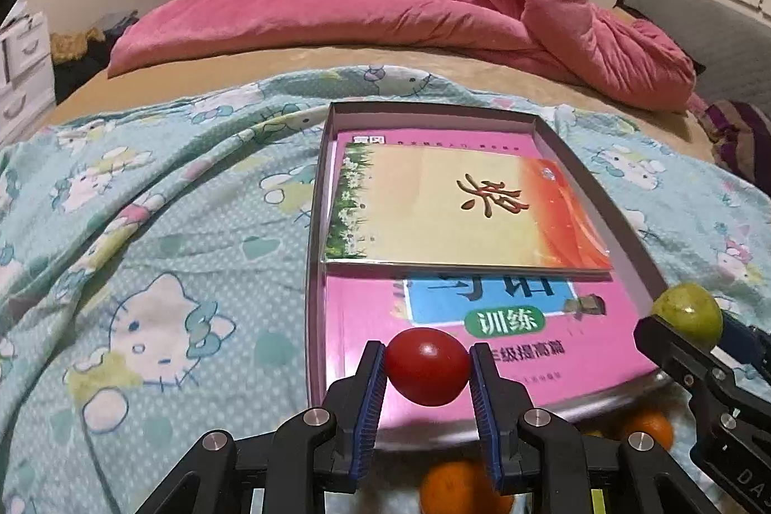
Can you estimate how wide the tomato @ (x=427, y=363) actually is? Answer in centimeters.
~2.8 cm
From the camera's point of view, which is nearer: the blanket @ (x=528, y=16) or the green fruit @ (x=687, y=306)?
the green fruit
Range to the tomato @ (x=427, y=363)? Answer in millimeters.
~104 mm
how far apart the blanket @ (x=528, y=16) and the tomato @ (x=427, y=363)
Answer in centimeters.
~74.2 cm
